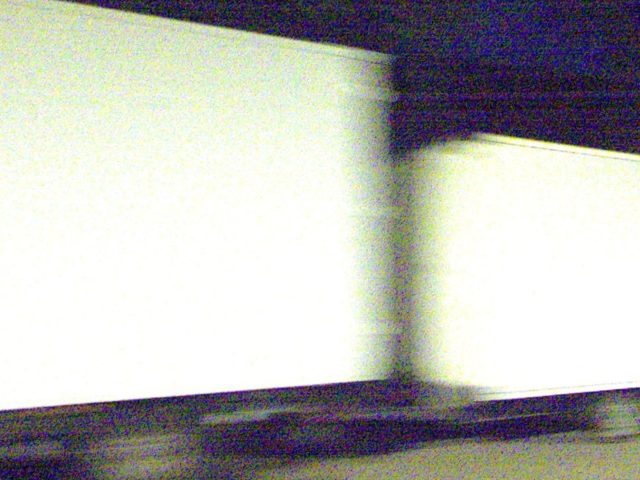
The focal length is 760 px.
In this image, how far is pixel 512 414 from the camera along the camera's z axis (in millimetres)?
8278

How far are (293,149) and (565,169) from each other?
276cm

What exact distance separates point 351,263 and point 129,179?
1.74 meters

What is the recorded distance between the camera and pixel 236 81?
5.41 meters

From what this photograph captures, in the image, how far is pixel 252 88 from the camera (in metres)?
5.45

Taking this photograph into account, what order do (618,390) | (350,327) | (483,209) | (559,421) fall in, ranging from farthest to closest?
(559,421) > (618,390) > (483,209) > (350,327)

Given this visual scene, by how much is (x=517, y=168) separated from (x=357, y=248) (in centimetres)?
176

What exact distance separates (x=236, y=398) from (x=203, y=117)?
2074mm

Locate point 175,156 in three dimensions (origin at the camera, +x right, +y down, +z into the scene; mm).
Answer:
(-956, -529, 5158)

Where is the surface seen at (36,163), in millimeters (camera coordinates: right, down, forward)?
(-1731, -442, 4799)

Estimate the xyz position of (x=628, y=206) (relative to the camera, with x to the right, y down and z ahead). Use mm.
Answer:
(3008, -306, 7227)

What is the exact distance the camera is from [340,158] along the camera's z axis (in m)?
5.71

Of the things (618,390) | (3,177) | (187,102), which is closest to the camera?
(3,177)

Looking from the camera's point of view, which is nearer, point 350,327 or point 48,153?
point 48,153

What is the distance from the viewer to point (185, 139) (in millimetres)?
5207

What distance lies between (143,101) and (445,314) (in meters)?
3.19

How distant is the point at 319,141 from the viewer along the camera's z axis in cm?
567

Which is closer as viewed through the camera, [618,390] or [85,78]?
[85,78]

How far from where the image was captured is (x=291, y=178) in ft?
18.3

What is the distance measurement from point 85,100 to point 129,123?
0.97 ft

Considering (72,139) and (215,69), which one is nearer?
(72,139)

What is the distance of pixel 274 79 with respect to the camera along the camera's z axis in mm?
5538

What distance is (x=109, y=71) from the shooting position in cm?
502
